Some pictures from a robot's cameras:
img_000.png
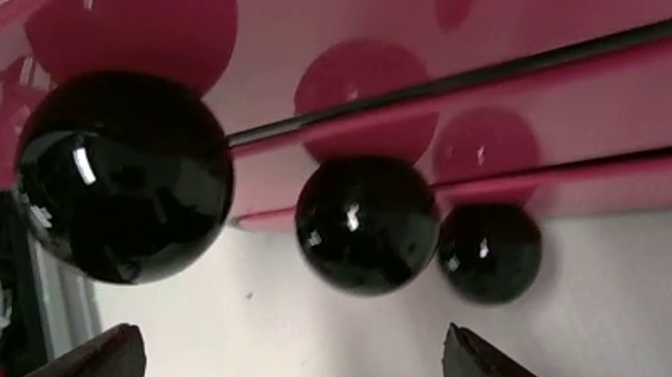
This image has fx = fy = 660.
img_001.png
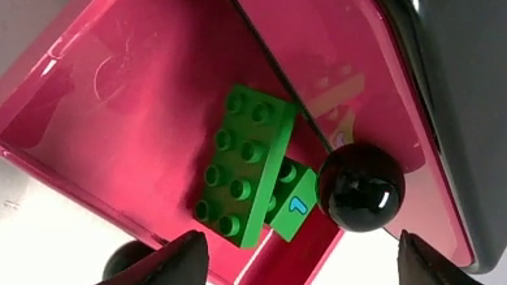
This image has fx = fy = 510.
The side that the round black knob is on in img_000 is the left.
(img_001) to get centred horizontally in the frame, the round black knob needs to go left.
